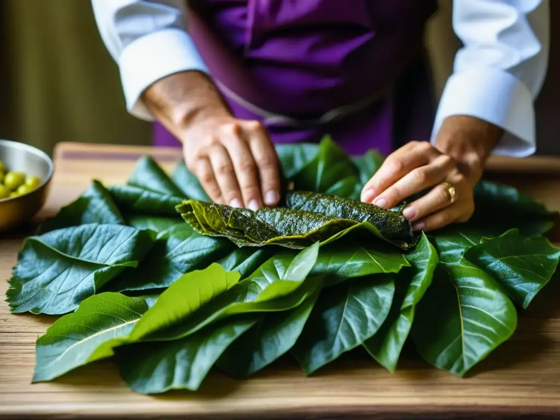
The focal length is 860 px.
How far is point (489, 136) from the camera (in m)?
0.982
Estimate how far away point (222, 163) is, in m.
0.896
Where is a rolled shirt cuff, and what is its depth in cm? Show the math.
Pixel: (491, 108)
Opposite edges: (447, 82), (534, 132)
Size in pixels = sqrt((534 - 447)**2 + (132 - 82)**2) = 100 px
Physical size ~ 11.5 cm
Distance from the camera = focal length * physical size / size in pixels = 860 * 11.5 / 100 = 98.9 cm
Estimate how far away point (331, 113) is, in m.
1.086
